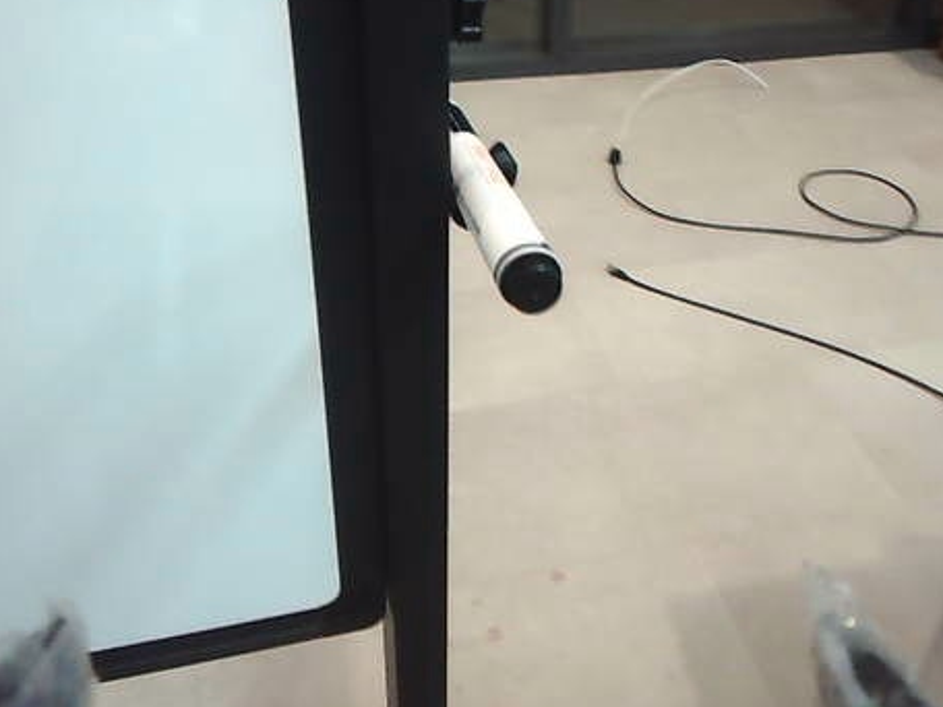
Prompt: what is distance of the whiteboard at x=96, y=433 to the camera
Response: 10.7 inches.

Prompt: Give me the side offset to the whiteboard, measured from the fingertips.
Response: Left: 4.7 inches.

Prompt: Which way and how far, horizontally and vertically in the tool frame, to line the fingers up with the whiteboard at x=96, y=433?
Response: Left: 4.7 inches, down: 4.0 inches.

